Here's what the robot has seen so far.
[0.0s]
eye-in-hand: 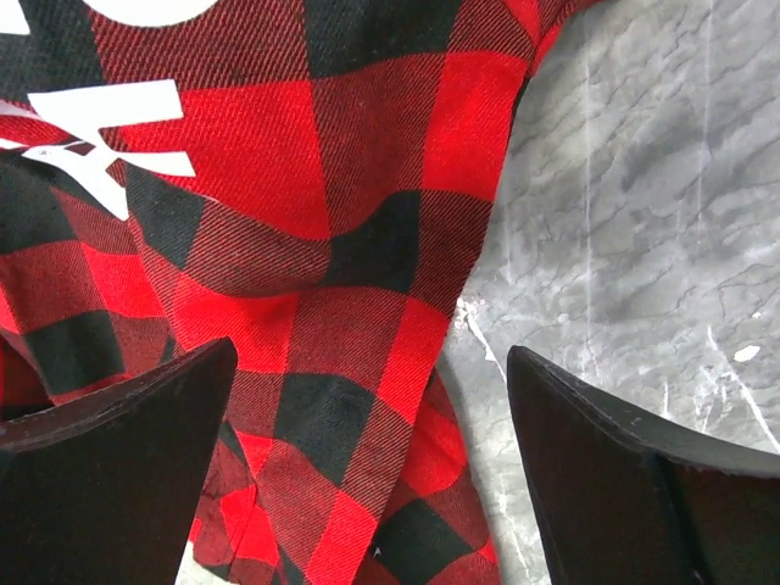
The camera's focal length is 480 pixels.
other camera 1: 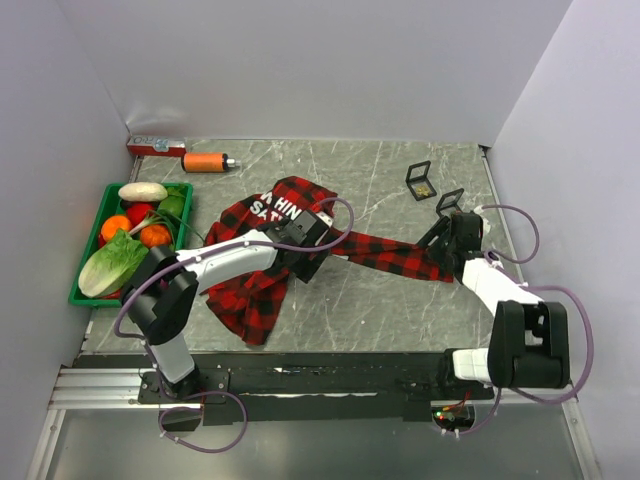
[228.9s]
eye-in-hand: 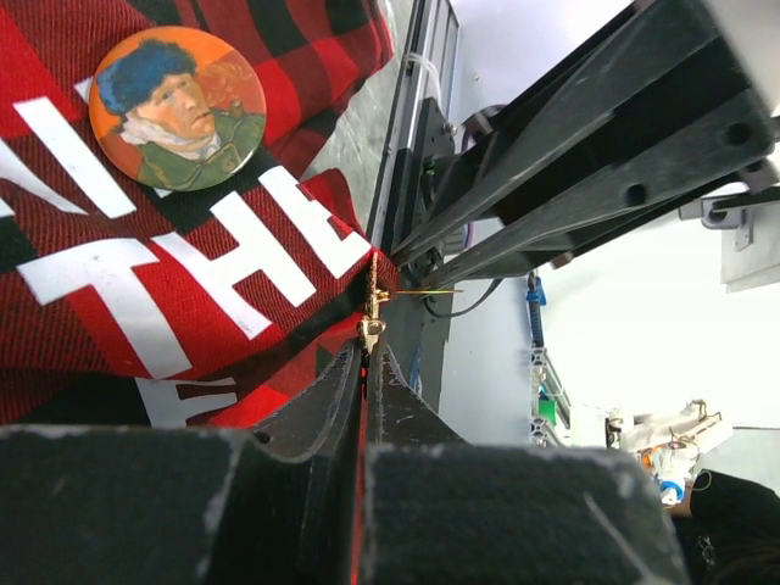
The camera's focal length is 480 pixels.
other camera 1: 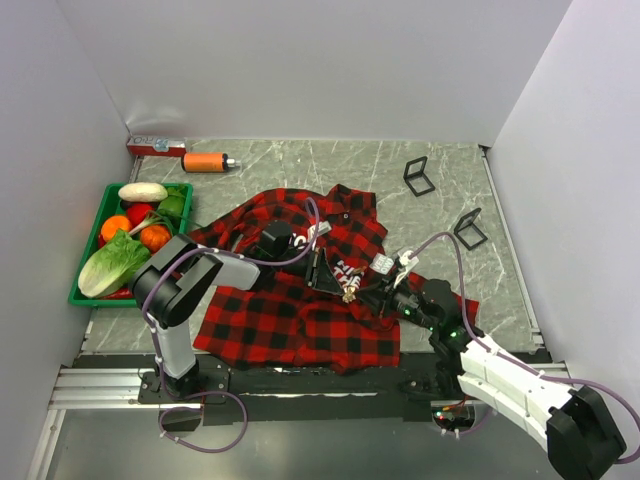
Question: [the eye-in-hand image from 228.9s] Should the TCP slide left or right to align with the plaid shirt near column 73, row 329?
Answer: left

